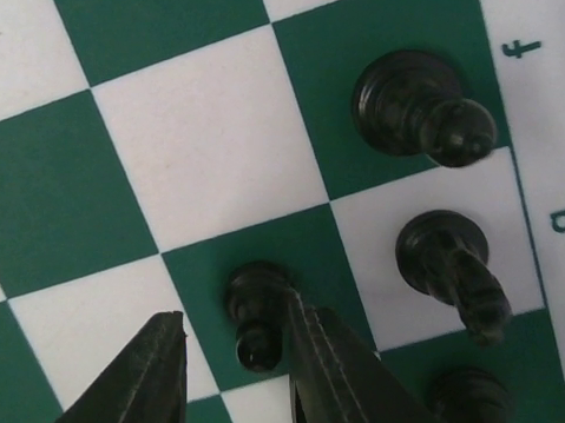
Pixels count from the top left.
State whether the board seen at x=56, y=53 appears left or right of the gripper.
Left for the board seen at x=56, y=53.
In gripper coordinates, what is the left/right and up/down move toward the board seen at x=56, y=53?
It's 0.037 m to the left and 0.048 m up in the gripper's frame.
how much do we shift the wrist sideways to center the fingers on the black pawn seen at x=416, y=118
Should be 0.025 m to the right.
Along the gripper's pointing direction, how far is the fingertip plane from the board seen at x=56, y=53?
Looks like 0.024 m.
